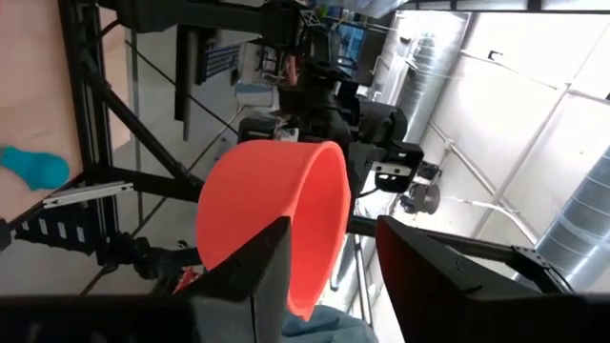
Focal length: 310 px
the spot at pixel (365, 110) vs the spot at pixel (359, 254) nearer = The spot at pixel (365, 110).
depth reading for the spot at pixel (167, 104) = 2.6 meters.
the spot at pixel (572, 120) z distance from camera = 2.1 meters.
